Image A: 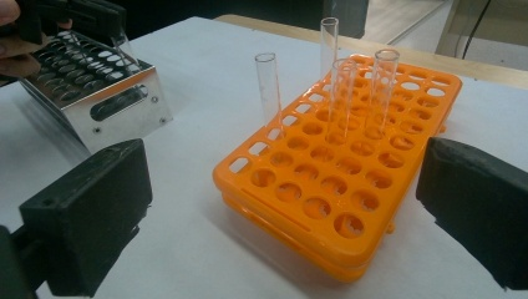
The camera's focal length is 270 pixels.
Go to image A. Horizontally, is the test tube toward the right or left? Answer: Right.
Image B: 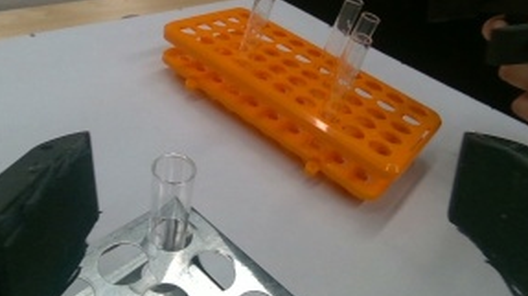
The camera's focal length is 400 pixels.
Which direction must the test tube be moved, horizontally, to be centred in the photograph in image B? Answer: Right.
